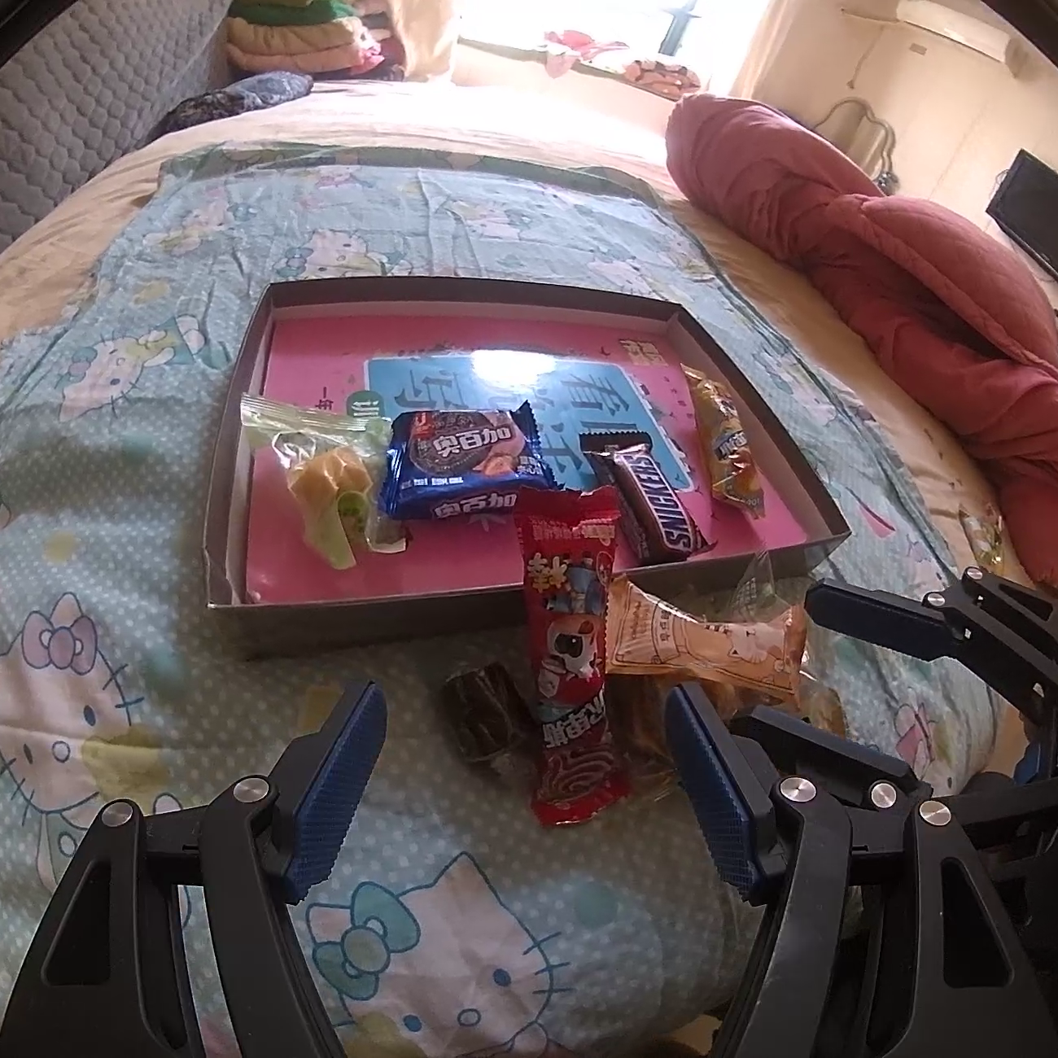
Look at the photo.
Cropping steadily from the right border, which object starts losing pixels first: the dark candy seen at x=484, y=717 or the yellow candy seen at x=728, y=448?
the yellow candy

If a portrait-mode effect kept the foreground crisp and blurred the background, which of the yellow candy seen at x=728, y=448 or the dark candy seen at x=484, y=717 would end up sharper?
the dark candy

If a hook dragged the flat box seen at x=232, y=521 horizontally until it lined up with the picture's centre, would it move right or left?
right

